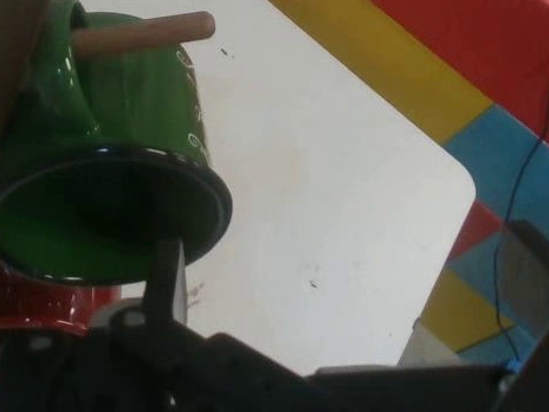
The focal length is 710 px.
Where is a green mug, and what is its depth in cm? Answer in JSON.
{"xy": [105, 174], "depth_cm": 29.7}
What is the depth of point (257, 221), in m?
0.569
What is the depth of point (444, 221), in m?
0.651
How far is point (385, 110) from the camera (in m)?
0.700
